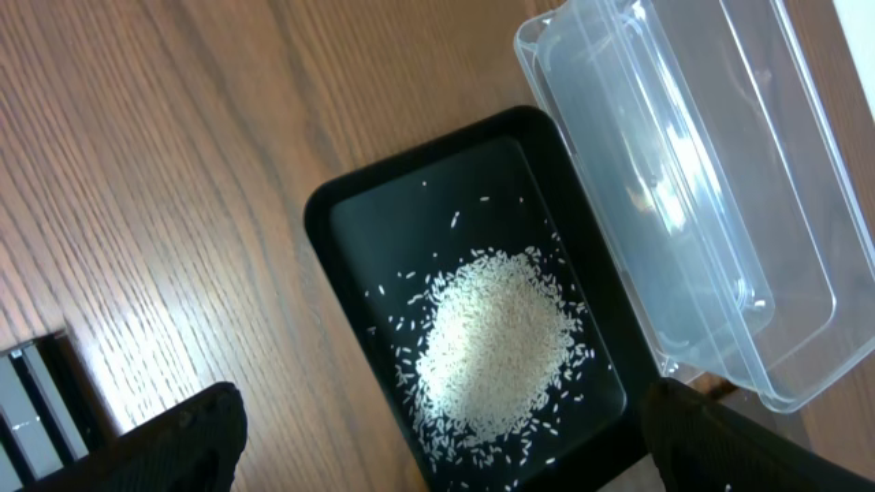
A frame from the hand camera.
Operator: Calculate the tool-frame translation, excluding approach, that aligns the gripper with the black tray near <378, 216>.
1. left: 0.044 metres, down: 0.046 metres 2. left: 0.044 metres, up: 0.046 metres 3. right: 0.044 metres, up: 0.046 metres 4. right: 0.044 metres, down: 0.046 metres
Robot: 1
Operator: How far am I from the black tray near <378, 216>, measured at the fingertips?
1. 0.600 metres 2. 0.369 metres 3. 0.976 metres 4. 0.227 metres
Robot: 4
